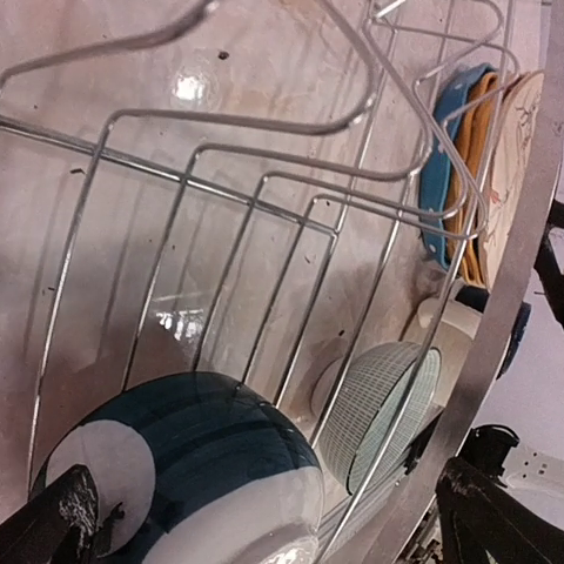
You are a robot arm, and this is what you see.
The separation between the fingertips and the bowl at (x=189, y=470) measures 20 millimeters.
